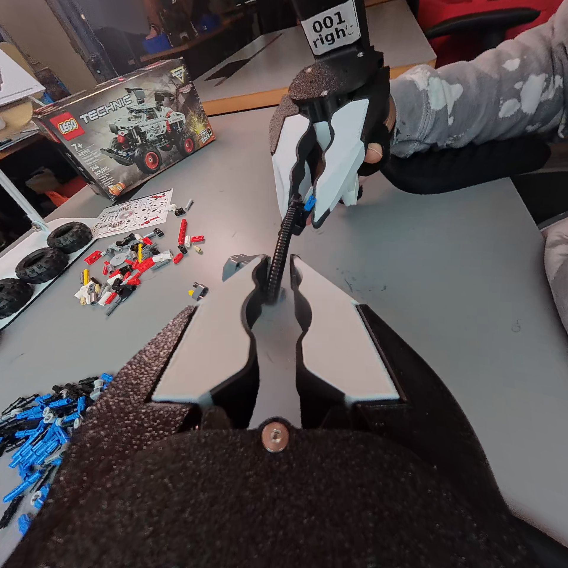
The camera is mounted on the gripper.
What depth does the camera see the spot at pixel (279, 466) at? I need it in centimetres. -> The depth is 4.8 cm.
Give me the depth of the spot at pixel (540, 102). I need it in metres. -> It's about 0.261 m away.
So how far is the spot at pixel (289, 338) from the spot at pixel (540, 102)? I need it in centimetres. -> Somewhere around 37.3 cm.
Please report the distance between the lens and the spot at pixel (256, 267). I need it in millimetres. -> Depth: 121 mm.
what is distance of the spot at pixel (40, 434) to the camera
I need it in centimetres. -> That's 19.4 cm.
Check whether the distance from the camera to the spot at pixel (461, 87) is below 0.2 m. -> nope
